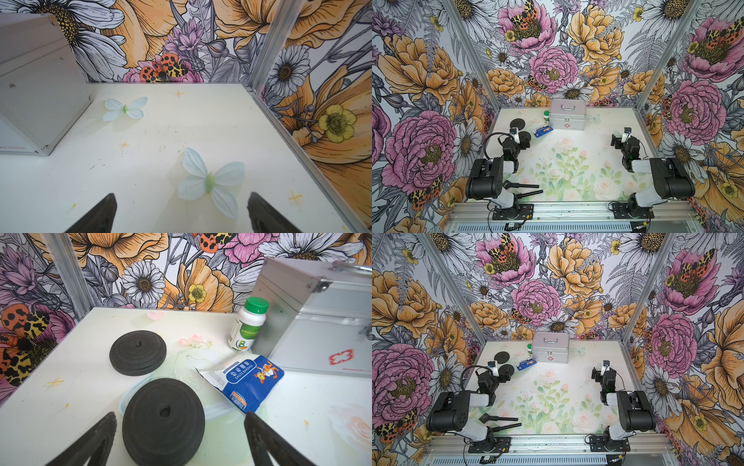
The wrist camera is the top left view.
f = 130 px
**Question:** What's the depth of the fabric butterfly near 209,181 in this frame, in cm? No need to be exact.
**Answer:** 20

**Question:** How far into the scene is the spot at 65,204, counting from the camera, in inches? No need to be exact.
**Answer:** 7

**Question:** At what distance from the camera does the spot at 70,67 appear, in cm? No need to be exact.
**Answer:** 26

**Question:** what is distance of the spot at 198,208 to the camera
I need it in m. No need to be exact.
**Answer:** 0.17

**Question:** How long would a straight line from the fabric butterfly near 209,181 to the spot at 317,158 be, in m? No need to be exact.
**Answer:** 0.26

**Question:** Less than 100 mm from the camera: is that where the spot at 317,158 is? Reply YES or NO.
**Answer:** NO.

